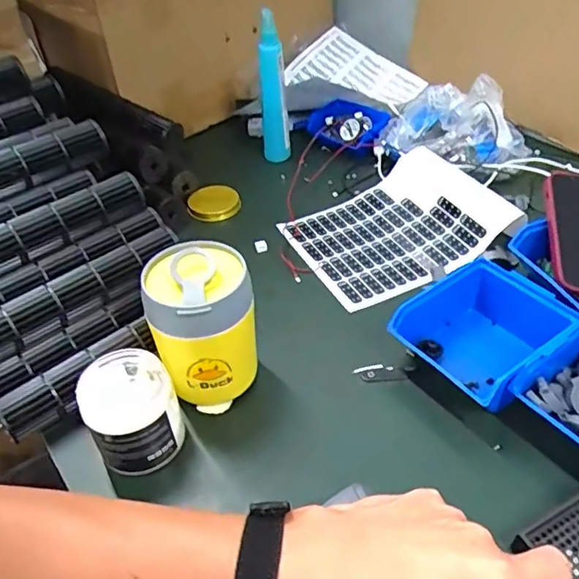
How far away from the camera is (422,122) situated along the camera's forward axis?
81.5 cm

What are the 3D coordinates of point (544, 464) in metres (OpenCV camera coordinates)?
(0.214, 0.147, 0.471)

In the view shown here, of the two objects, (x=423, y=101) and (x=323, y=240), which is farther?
(x=423, y=101)

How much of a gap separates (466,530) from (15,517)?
0.817ft

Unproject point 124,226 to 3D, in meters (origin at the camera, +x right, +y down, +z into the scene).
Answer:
(-0.183, -0.070, 0.625)

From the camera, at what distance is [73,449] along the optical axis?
0.51 meters

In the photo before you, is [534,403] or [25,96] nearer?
[534,403]

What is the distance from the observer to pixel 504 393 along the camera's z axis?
0.48 meters

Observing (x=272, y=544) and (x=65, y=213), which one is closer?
(x=272, y=544)

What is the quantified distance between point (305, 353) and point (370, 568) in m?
0.30

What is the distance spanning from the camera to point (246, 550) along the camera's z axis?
0.977ft

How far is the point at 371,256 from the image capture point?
700 millimetres

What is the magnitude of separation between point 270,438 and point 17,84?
45.2 centimetres

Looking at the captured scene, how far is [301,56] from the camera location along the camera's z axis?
1038 millimetres

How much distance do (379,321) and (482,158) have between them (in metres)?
0.35

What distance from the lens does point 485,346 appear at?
565 mm

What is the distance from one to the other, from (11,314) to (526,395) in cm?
46.9

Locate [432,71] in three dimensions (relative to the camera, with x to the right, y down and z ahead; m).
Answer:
(0.260, -0.396, 1.021)

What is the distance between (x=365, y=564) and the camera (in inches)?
11.57

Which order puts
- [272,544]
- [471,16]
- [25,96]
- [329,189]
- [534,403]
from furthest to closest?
[471,16] > [329,189] > [25,96] > [534,403] > [272,544]

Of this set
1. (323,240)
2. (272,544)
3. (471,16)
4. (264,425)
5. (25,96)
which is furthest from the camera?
(471,16)

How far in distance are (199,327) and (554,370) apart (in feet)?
1.06

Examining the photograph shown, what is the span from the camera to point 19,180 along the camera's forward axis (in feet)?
1.97
